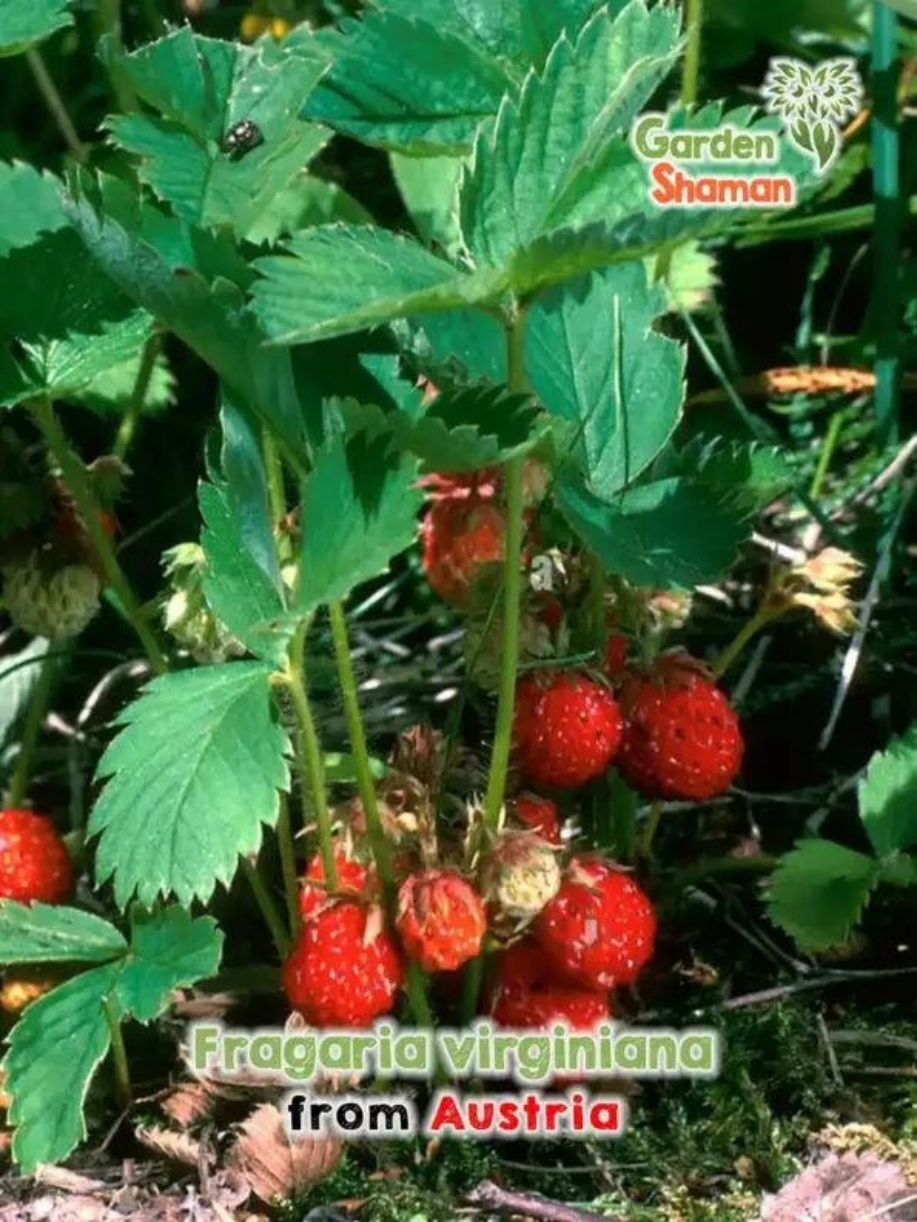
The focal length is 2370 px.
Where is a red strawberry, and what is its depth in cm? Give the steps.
Position in the image: (678, 732)
Endpoints: (660, 660), (695, 800)
Span in the image = √((695 - 660)² + (800 - 660)²) = 144 px
Real span ≈ 1.8 cm
Distance = focal length × real span / span in the image = 2370 × 1.8 / 144 = 29.6 cm
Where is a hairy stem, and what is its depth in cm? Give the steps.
Position in the image: (512, 587)
Endpoints: (493, 828), (517, 305)
Span in the image = √((517 - 493)² + (828 - 305)²) = 524 px
Real span ≈ 5.7 cm
Distance = focal length × real span / span in the image = 2370 × 5.7 / 524 = 25.8 cm
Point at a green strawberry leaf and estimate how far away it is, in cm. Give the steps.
Position in the image: (191, 296)
Endpoints: (80, 176), (305, 463)
Span in the image = √((305 - 80)² + (463 - 176)²) = 365 px
Real span ≈ 3.7 cm
Distance = focal length × real span / span in the image = 2370 × 3.7 / 365 = 24.0 cm
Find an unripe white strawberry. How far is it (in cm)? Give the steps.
Position in the image: (520, 879)
Endpoints: (507, 931), (530, 832)
Span in the image = √((530 - 507)² + (931 - 832)²) = 102 px
Real span ≈ 1.1 cm
Distance = focal length × real span / span in the image = 2370 × 1.1 / 102 = 25.6 cm
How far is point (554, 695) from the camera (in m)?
0.28
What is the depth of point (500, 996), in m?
0.29
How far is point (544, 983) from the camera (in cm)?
28.8
